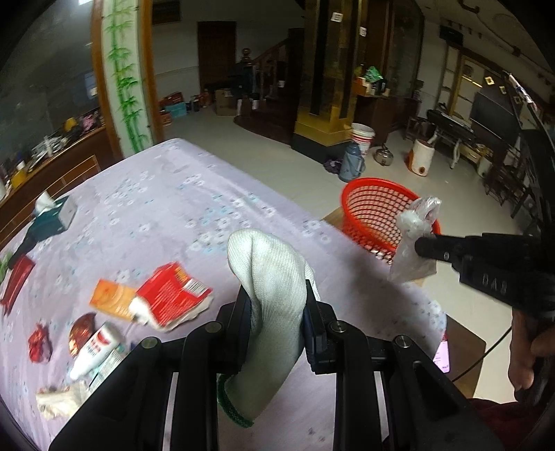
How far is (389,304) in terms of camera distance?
0.241m

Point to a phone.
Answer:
(442,354)

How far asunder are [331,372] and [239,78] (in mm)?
3317

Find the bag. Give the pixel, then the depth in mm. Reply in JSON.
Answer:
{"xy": [416, 226], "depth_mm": 178}

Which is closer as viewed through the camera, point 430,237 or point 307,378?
point 430,237

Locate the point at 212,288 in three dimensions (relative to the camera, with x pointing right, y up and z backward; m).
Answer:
(-0.084, -0.076, -0.265)

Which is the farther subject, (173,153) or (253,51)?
(253,51)

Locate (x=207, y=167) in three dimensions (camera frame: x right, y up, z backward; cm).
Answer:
(-16.6, 15.5, -48.5)

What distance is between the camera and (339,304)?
0.248m

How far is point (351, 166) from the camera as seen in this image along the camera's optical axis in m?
1.703

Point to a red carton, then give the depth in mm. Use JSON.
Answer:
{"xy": [173, 295], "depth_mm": 241}

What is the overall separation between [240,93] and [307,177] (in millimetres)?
2019

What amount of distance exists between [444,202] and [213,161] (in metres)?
2.346

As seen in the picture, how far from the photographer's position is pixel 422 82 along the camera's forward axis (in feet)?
9.813

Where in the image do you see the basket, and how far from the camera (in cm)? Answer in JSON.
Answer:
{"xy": [375, 208], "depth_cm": 45.2}

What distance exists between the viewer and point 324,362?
6.5 centimetres

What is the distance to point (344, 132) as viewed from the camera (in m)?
1.996

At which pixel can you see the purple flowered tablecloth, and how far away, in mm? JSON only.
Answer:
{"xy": [167, 208], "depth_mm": 381}

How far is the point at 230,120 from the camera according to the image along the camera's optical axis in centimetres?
308.8

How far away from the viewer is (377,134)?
2299 mm

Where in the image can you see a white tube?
[94, 350]

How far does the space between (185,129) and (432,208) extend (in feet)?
11.393

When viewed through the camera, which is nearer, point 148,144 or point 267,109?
point 148,144
